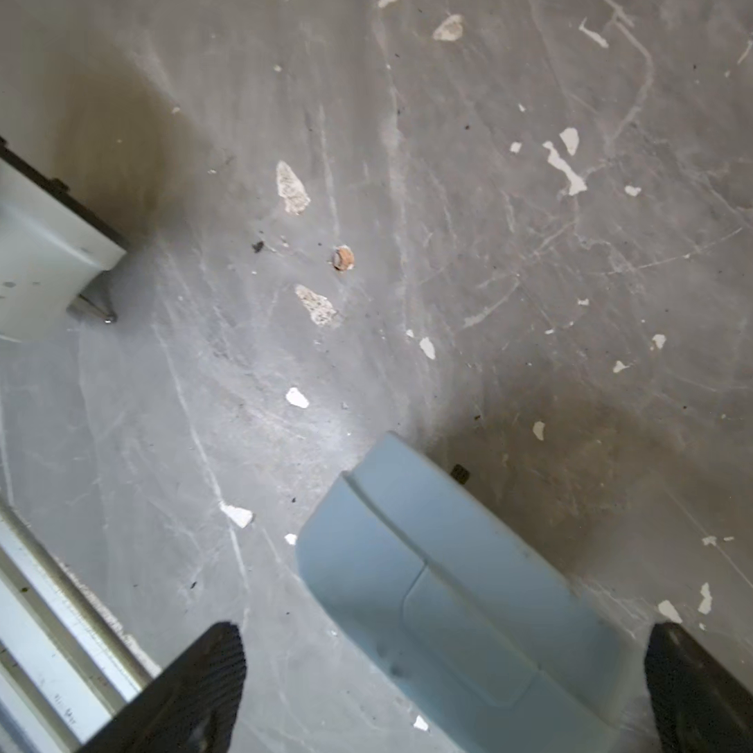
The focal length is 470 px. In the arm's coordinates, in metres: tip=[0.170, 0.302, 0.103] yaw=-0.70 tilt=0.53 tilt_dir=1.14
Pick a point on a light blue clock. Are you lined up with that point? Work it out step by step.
Light blue clock: pixel (404, 538)
Spot straight below the gripper: (474, 526)
Offset right in the image ≈ -0.008 m
Offset up in the image ≈ 0.020 m (measured parallel to the ground, though from here the point appears below the landing spot)
Image right, in the arm's axes = (cos(yaw), sin(yaw)) = (cos(-0.70), sin(-0.70)) = (0.765, -0.644)
Image up, in the arm's axes = (-sin(yaw), cos(yaw)) = (0.644, 0.765)
Move = offset right · image right + offset up · image up = -0.008 · (0.765, -0.644) + 0.020 · (0.644, 0.765) = (0.007, 0.020) m
New position = tip + move = (0.170, 0.302) + (0.007, 0.020) = (0.177, 0.322) m
Length of the move = √(0.007² + 0.020²) = 0.021 m
Lined up (within 0.02 m)? 0.021 ≥ 0.02, so no
